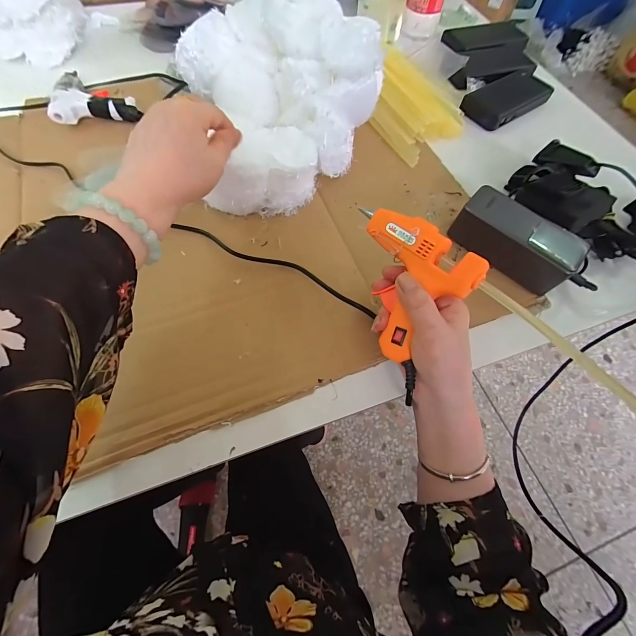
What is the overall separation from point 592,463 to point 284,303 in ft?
4.262

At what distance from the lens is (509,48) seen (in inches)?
23.91

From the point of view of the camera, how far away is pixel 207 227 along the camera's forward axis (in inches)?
14.44

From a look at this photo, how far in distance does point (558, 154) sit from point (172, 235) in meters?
0.520

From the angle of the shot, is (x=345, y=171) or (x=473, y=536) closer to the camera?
(x=473, y=536)

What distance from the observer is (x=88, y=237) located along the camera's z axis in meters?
0.196

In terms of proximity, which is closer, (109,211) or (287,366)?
(109,211)

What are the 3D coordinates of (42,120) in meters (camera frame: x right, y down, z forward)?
(-0.402, -0.288, 0.451)

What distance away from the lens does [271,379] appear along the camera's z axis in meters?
0.300

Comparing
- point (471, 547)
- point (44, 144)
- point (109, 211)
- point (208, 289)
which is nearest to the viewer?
point (109, 211)

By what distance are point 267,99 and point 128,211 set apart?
29.0 cm

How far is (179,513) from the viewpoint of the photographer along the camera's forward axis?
903mm

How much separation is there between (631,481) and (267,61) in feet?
4.931

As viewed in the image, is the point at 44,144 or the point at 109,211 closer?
the point at 109,211

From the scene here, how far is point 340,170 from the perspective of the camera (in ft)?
1.342

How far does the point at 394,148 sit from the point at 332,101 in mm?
121

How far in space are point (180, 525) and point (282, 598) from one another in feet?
2.572

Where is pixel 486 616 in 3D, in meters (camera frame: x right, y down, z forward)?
(0.130, 0.229, 0.241)

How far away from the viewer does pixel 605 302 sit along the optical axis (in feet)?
1.274

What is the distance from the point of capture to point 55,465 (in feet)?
0.562

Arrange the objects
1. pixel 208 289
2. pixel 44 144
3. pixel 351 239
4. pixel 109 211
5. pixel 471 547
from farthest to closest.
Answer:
1. pixel 44 144
2. pixel 351 239
3. pixel 208 289
4. pixel 471 547
5. pixel 109 211

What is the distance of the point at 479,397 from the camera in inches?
44.17

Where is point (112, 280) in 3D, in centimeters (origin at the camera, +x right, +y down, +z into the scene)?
(-13.5, -2.5, 20.4)
